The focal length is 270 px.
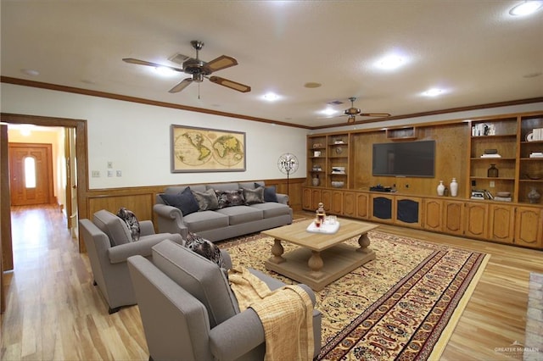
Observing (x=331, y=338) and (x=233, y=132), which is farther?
(x=233, y=132)

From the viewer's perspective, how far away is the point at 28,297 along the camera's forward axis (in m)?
2.68

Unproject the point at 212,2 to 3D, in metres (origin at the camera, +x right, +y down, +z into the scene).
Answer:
(-0.41, -1.24, 1.88)

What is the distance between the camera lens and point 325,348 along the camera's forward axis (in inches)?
78.3

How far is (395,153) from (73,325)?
245 inches

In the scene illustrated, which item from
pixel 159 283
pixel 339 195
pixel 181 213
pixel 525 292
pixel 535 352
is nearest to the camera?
pixel 159 283

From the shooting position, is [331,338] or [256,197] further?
[256,197]

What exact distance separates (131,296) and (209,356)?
5.49 ft

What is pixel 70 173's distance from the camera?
5.12 metres

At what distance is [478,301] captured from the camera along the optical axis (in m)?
2.66

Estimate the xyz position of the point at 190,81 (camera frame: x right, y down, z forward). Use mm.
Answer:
(-825, -1006, 2748)

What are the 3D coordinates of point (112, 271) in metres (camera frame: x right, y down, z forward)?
(-1.43, 0.82, 2.42)

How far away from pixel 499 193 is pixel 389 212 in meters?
1.88

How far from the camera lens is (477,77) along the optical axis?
339cm

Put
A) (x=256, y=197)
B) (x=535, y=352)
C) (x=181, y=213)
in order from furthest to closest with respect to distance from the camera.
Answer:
(x=256, y=197) → (x=181, y=213) → (x=535, y=352)

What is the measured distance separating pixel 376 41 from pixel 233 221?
3313 mm

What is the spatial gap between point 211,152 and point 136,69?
254cm

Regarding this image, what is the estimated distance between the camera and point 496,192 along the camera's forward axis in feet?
16.4

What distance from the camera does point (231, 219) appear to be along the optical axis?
15.0ft

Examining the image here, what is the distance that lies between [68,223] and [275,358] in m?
6.05

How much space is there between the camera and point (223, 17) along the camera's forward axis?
2.06 metres

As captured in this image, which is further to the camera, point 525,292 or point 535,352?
point 525,292

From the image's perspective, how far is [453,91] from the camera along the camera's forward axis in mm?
4027
